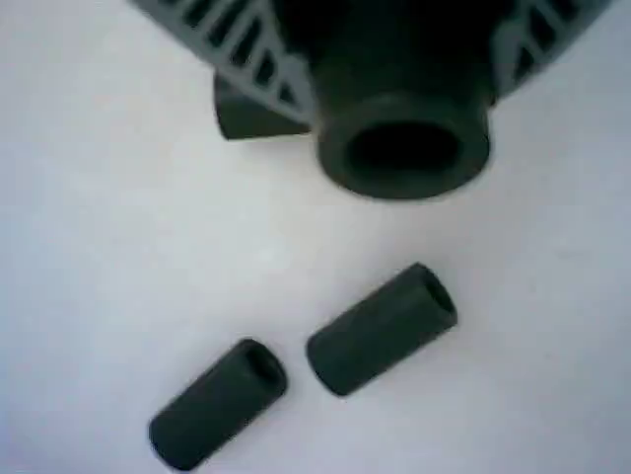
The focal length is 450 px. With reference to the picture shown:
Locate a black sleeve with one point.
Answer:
(403,138)

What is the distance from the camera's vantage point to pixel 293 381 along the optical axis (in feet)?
0.75

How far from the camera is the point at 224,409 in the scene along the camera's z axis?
0.20 m

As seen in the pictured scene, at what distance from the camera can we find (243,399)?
0.646ft

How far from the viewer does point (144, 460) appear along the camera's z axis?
21.5cm
